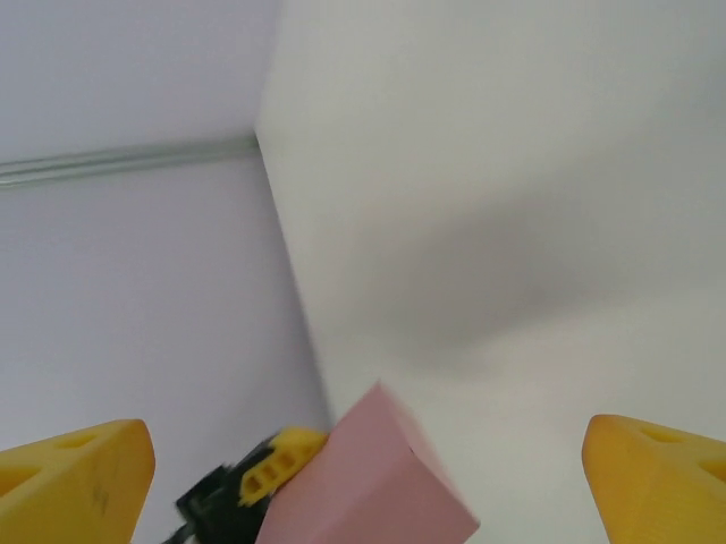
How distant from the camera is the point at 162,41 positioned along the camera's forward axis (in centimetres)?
57.4

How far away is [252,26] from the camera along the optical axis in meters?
0.59

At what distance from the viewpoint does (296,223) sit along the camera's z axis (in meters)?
0.71

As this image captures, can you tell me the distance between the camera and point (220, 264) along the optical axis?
0.80 m

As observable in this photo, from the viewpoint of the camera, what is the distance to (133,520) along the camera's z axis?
0.09 meters

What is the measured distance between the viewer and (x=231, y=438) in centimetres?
74.8

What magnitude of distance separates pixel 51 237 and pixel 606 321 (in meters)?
0.81

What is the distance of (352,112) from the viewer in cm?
43.2

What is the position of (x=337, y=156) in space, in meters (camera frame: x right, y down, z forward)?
(-0.031, -0.127, 0.493)

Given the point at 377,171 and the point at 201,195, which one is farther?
the point at 201,195

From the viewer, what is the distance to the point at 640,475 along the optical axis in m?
0.08

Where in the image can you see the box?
(376, 475)

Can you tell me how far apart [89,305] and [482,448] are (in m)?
0.65

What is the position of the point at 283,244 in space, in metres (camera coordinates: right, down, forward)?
(-0.158, -0.052, 0.850)

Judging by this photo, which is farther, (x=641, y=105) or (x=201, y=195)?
(x=201, y=195)

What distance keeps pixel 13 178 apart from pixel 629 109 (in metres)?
0.86

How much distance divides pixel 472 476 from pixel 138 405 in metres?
0.56

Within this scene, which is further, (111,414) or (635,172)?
(111,414)
